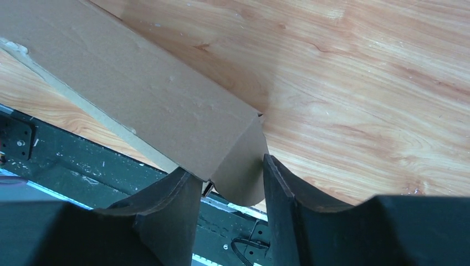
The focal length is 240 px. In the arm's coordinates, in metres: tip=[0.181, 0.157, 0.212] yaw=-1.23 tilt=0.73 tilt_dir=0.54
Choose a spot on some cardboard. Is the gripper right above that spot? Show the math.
Cardboard: at (170, 112)
Going straight down, the gripper lands at: (223, 160)
Offset right in the image ≈ -0.022 m
Offset up in the image ≈ 0.032 m
Image right, in the arm's axes = (cos(yaw), sin(yaw)) = (cos(-1.23), sin(-1.23)) = (0.334, -0.942)
Image up, in the arm's axes = (-sin(yaw), cos(yaw)) = (0.942, 0.334)
Move = offset right × image right + offset up × image up = -0.022 × (0.334, -0.942) + 0.032 × (0.942, 0.334) = (0.023, 0.031) m
New position = tip + move = (0.181, 0.157) + (0.023, 0.031) = (0.204, 0.188) m
Length of the move = √(0.023² + 0.031²) = 0.039 m
Lined up (within 0.02 m)? 0.039 ≥ 0.02, so no
